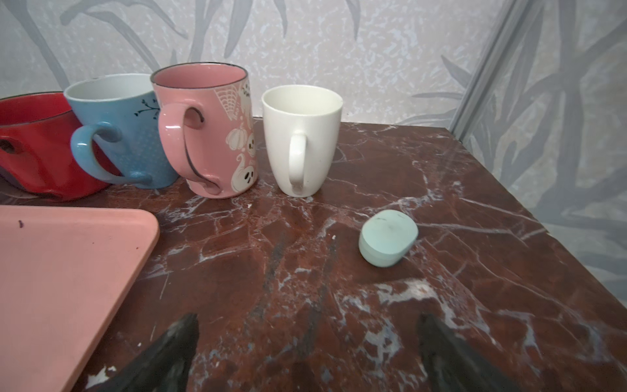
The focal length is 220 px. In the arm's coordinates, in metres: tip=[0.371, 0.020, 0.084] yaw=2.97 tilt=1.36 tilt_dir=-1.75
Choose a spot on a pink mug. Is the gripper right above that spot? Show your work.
Pink mug: at (217, 111)
Where the gripper would land: (297, 380)
Offset right in the image ≈ -0.075 m
Offset up in the image ≈ 0.154 m
Image right, in the arm's axes = (cos(yaw), sin(yaw)) = (cos(2.97), sin(2.97)) = (-0.985, 0.171)
Image up, in the arm's axes = (-sin(yaw), cos(yaw)) = (-0.171, -0.985)
Move = offset right × image right + offset up × image up = -0.075 × (-0.985, 0.171) + 0.154 × (-0.171, -0.985) = (0.048, -0.165) m
New position = tip + move = (0.371, 0.020) + (0.048, -0.165) = (0.419, -0.145) m
Distance to move = √(0.048² + (-0.165)²) = 0.172 m
Lined up (within 0.02 m)? 0.172 ≥ 0.02, so no
